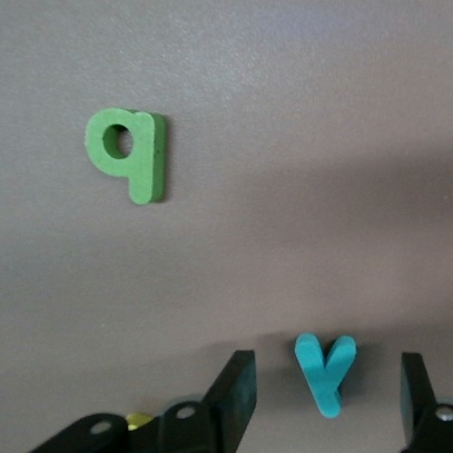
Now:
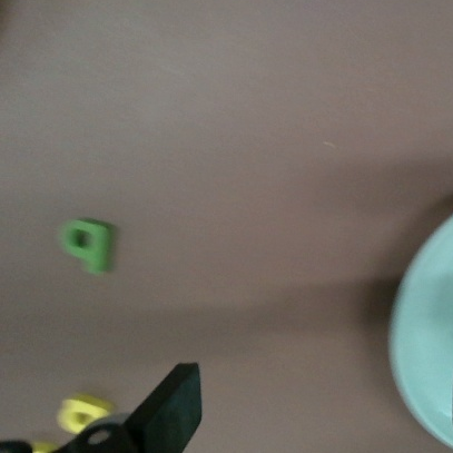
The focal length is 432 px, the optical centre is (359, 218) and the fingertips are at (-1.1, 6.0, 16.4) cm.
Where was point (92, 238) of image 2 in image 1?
[136, 139]
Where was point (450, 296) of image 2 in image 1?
out of view
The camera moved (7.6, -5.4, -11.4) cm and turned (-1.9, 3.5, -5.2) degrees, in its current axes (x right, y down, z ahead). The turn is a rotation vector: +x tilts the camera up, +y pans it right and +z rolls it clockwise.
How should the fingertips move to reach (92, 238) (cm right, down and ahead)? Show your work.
Same point in image 1: (136, 139)
Lens distortion: small
Corrected for the turn = (136, 139) rotated by (1.9, -3.5, 5.2) degrees = (109, 99)
Disparity in y = 99 - 238 = -139 px
Pixels from centre = 99 - 218 = -119 px
Depth = (focal length · move down - pixels from centre · move ahead) / disparity = (432 · (-5.4) - (-119) · (-11.4)) / (-139) = (-2332.8 - 1356.6) / (-139) = -3689.4 / (-139) = 26.5 cm
Right of the camera = (x - centre x) · depth / focal length = (92 - 359) · 26.5 / 432 = -16.4 cm
Down from the camera = (y - centre y) · depth / focal length = (238 - 218) · 26.5 / 432 = 1.2 cm
From the fingertips = (right, down, depth) - fingertips = (-16.4, 1.2, 26.5) - (-1.1, 6.0, 16.4) = (-15.3, -4.8, 10.1) cm
Would the fingertips close on that exact spot? no
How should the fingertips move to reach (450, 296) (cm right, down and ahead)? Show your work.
Same point in image 1: out of view, so can't triangulate
Depth ≈ 27.6 cm
Right of the camera = (x - centre x) · depth / focal length = (450 - 359) · 27.6 / 432 = 5.8 cm
Down from the camera = (y - centre y) · depth / focal length = (296 - 218) · 27.6 / 432 = 5.0 cm
From the fingertips = (right, down, depth) - fingertips = (5.8, 5.0, 27.6) - (-1.1, 6.0, 16.4) = (6.9, -1.0, 11.2) cm
Would the fingertips close on that exact spot? no
